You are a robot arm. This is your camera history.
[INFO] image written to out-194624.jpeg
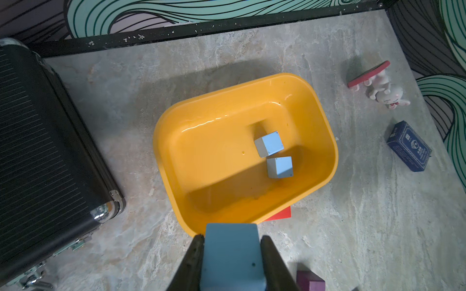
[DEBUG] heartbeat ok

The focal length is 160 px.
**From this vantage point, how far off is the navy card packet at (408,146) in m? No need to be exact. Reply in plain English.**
0.35 m.

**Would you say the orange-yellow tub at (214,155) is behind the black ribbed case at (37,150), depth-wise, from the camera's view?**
Yes.

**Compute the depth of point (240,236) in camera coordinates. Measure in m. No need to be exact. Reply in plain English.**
It's roughly 0.09 m from the lens.

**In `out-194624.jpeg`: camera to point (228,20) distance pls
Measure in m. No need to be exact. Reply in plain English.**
Maybe 0.34 m.

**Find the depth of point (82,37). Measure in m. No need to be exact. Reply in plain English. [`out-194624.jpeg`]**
I'd estimate 0.26 m.

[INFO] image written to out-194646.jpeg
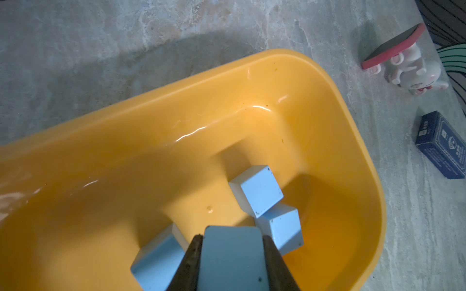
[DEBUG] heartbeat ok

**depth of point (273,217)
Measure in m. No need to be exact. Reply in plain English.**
Somewhere near 0.14 m.

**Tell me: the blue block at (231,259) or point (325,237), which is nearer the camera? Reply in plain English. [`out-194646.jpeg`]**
the blue block at (231,259)

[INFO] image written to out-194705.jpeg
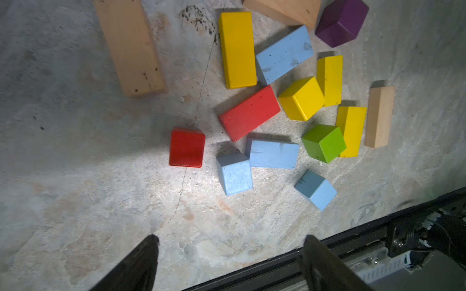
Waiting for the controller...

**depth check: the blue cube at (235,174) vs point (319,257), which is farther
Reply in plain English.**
I'd go with the blue cube at (235,174).

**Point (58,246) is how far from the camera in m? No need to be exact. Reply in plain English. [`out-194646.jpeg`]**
Approximately 0.12 m.

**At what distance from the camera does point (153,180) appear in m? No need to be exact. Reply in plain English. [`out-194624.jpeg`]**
It's 0.24 m away.

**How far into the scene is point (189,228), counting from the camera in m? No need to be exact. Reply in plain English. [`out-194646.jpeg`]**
Approximately 0.14 m.

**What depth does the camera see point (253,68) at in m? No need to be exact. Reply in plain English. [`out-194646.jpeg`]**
Looks like 0.12 m.

